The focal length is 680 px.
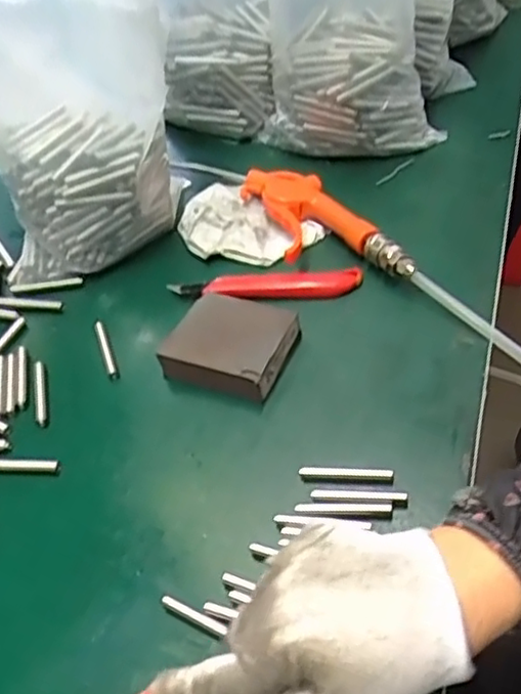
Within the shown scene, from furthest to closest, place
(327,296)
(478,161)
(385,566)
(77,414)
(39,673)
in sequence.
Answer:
1. (478,161)
2. (327,296)
3. (77,414)
4. (39,673)
5. (385,566)

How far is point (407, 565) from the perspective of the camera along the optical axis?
0.255m

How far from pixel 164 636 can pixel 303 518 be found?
0.103 metres

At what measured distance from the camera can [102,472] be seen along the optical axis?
455mm

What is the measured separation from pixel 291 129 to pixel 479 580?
1.676 ft

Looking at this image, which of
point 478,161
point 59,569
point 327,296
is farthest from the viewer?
point 478,161

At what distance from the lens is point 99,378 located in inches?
20.32

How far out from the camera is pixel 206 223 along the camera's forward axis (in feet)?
1.978

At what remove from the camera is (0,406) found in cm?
50.5

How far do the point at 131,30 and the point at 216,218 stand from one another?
15.7 centimetres

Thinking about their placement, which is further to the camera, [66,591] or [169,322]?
[169,322]

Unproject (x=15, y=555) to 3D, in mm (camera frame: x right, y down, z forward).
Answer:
(-150, 129, 422)

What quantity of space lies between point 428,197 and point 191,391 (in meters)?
0.301

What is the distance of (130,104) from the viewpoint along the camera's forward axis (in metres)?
0.551

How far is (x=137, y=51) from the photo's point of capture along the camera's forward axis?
512 millimetres

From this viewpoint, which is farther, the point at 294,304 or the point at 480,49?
the point at 480,49

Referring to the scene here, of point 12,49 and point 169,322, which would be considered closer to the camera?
point 12,49

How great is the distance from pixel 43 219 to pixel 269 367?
0.226 m

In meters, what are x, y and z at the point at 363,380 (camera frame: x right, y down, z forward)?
(0.074, 0.024, 0.480)

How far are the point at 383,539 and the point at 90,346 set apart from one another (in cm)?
33.1

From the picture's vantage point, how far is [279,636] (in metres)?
0.239

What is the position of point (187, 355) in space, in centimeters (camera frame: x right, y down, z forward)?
(-5.0, 0.8, 48.3)

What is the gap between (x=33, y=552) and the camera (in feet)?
1.384
